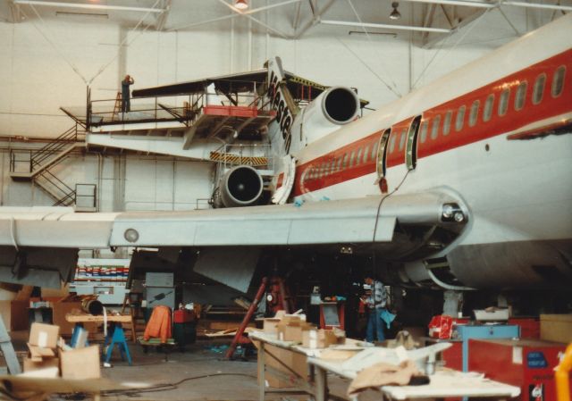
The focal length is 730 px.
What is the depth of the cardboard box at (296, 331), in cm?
756.2
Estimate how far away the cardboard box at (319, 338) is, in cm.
680.5
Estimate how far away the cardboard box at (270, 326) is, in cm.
877.3
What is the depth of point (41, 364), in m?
6.895
